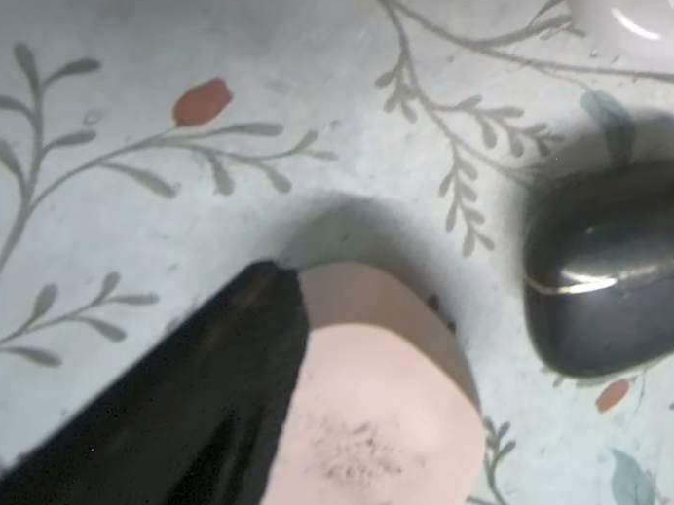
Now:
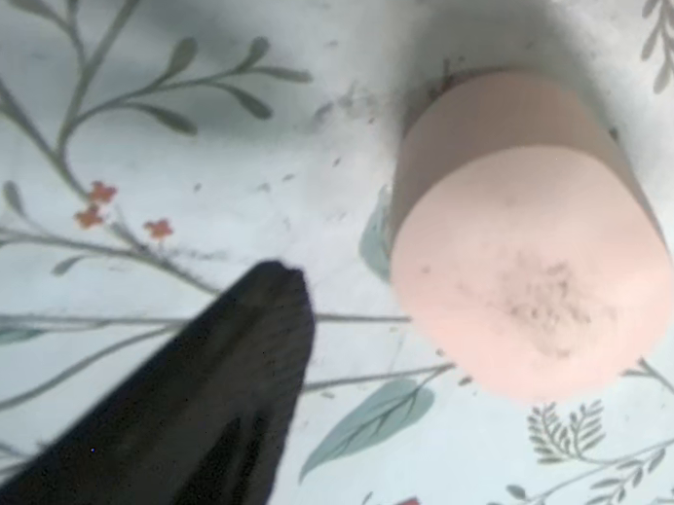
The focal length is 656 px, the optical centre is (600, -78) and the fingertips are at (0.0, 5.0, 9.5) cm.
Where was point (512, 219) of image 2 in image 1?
[315, 392]
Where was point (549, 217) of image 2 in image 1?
[348, 385]
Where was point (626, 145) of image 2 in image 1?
[446, 307]
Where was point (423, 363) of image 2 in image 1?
out of view
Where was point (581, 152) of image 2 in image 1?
[371, 325]
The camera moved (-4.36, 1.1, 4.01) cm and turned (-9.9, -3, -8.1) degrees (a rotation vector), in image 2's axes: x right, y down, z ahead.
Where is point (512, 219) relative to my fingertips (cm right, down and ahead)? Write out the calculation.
In image 1: (315, 392)
Lens distortion: small
With the camera's turn undone = (315, 392) rotated by (9.9, 3, 8.1) degrees = (331, 195)
Parallax in x = 331 - 512 = -181 px
Pixels from centre = 331 - 600 = -269 px
Depth = (focal length × move right - pixels from centre × move ahead) / parallax = (656 × (-4.36) - (-269) × 4.01) / (-181) = (-2860.16 - (-1078.69)) / (-181) = -1781.47 / (-181) = 9.8 cm
Right of the camera ≈ -1.3 cm
Down from the camera ≈ 4.2 cm
Offset = (right, down, depth) - fingertips = (-1.3, 4.2, 9.8) - (0.0, 5.0, 9.5) = (-1.3, -0.8, 0.3) cm
Would the fingertips close on that exact spot? maybe
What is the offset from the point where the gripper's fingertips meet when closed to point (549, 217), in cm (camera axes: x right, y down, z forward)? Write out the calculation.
In image 1: (348, 385)
Lens distortion: small
With the camera's turn undone = (348, 385) rotated by (9.9, 3, 8.1) degrees = (360, 194)
Parallax in x = 360 - 549 = -189 px
Pixels from centre = 360 - 600 = -240 px
Depth = (focal length × move right - pixels from centre × move ahead) / parallax = (656 × (-4.36) - (-240) × 4.01) / (-189) = (-2860.16 - (-962.4)) / (-189) = -1897.76 / (-189) = 10.0 cm
Right of the camera ≈ -0.8 cm
Down from the camera ≈ 4.3 cm
Offset = (right, down, depth) - fingertips = (-0.8, 4.3, 10.0) - (0.0, 5.0, 9.5) = (-0.8, -0.7, 0.5) cm
Would the fingertips close on that exact spot? maybe
